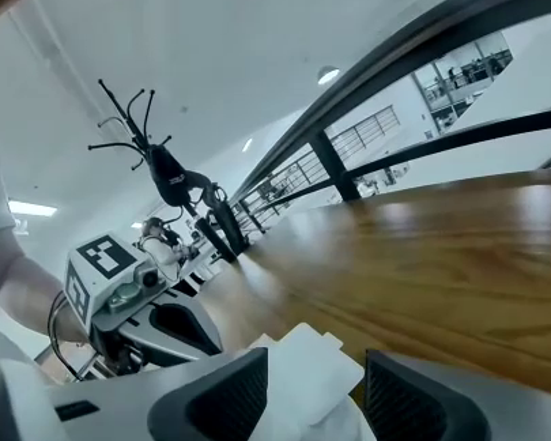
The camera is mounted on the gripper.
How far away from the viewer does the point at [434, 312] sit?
0.14 metres
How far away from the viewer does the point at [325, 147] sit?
0.67 metres
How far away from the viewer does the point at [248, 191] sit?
1.57 metres
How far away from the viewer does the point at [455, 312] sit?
0.12 metres
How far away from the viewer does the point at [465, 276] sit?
0.14 metres
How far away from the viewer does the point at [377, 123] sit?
5.77 metres
